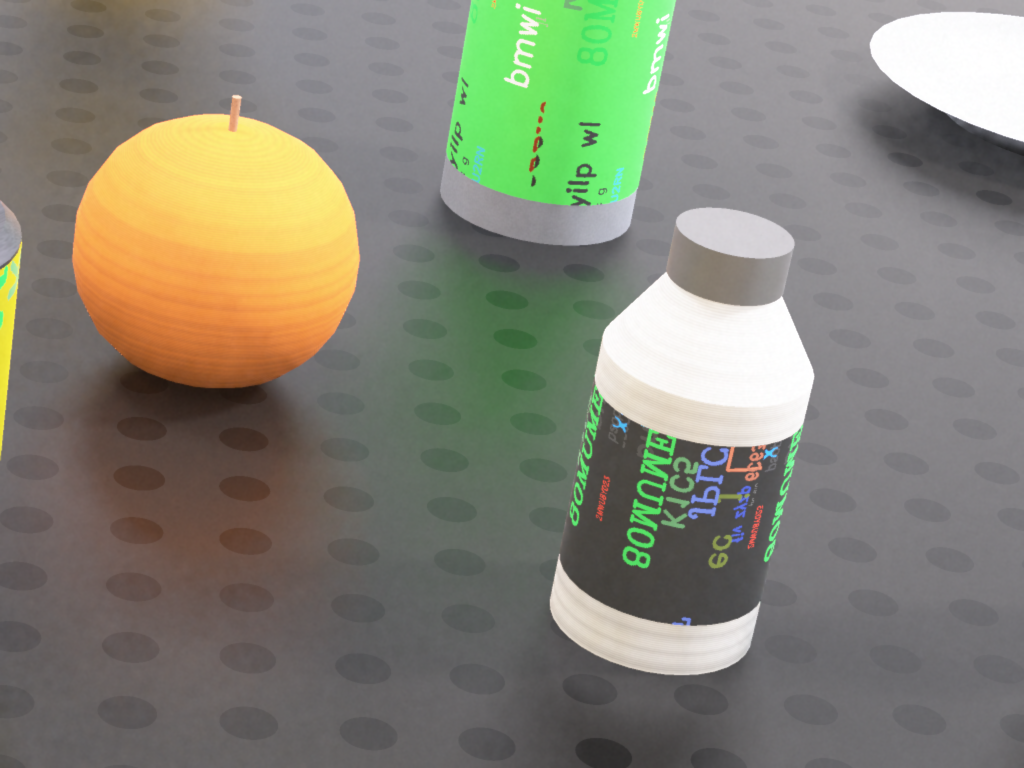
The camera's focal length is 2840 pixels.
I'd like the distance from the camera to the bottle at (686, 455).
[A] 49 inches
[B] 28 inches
B
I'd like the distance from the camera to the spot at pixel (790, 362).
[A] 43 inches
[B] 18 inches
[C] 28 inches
C
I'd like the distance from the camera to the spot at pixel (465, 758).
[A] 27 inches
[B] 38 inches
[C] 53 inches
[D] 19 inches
A
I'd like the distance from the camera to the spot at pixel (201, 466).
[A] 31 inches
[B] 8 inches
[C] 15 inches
A
